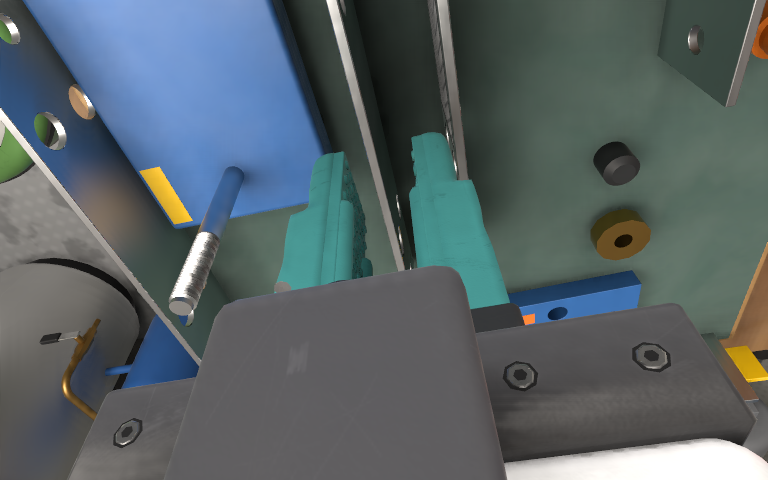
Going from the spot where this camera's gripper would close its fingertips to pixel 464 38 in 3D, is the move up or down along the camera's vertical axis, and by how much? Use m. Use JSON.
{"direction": "up", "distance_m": 0.074}

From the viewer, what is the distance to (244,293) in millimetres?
330

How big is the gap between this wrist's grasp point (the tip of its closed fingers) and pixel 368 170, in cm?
11.3

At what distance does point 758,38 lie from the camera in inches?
7.84

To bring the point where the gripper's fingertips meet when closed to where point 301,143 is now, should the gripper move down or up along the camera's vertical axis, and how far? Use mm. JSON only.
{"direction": "up", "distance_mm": 27}

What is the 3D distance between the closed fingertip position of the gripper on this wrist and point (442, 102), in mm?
89

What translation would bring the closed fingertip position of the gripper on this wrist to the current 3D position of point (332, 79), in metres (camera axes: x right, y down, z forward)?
(-0.026, -0.059, 0.076)

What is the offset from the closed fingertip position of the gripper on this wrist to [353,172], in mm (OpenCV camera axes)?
(-18, -18, 111)

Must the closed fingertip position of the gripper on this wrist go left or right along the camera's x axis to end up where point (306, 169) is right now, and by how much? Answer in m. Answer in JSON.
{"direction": "left", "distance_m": 0.040}

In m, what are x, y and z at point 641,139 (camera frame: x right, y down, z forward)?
(0.141, -0.055, 0.259)

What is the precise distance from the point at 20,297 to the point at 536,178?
153.9 cm

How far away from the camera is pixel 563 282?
33.0cm

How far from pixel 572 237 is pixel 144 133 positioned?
0.827ft

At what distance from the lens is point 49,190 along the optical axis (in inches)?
52.77

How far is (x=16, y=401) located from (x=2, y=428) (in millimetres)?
67

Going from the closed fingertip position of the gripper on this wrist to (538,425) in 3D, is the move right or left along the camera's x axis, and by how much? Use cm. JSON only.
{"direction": "right", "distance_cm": 1.9}

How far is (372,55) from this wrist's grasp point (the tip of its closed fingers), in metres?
0.097

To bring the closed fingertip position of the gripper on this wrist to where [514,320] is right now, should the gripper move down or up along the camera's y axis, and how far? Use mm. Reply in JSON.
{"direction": "down", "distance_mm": 34}

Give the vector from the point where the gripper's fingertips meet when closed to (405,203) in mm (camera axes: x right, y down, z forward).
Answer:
(12, -2, 126)

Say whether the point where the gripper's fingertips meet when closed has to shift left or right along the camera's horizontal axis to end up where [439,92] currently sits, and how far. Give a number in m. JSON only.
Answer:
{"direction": "right", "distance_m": 0.027}
